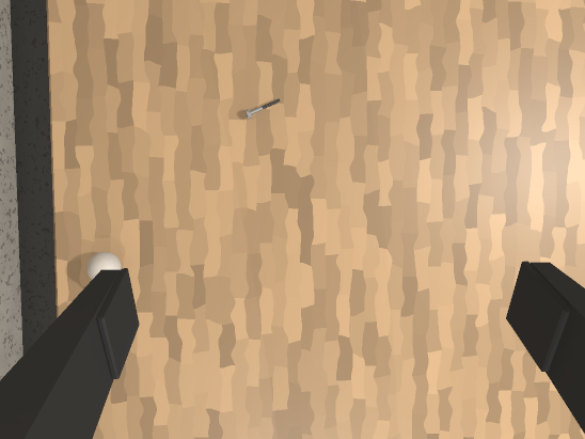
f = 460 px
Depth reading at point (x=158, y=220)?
347 millimetres from the camera.
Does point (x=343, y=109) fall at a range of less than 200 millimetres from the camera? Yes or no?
No.
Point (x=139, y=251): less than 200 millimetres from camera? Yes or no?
No.
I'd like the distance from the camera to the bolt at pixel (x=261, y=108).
Around 345 millimetres.
